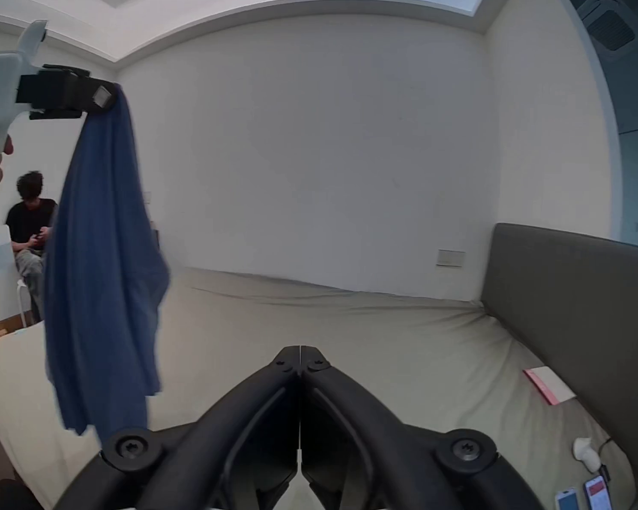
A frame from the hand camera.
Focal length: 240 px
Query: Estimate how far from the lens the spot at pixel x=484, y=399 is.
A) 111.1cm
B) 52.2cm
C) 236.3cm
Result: B)
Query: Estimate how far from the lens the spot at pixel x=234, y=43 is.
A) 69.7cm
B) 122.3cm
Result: B)
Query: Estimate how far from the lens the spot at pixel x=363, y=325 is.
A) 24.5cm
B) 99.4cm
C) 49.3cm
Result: B)
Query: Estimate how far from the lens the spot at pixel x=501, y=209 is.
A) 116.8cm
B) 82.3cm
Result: A)
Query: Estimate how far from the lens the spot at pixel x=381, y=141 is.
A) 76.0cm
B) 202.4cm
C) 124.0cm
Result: C)
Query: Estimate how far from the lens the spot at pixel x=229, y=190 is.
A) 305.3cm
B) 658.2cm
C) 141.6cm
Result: C)
